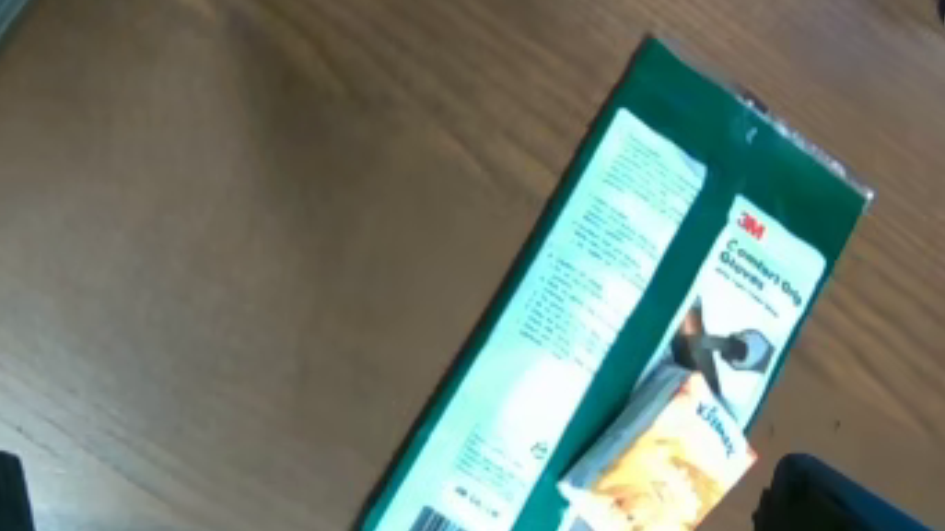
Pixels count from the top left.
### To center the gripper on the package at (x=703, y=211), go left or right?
right

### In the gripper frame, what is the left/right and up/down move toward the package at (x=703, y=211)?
14.0 cm to the right / 12.2 cm down

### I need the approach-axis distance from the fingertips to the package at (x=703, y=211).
29.7 cm

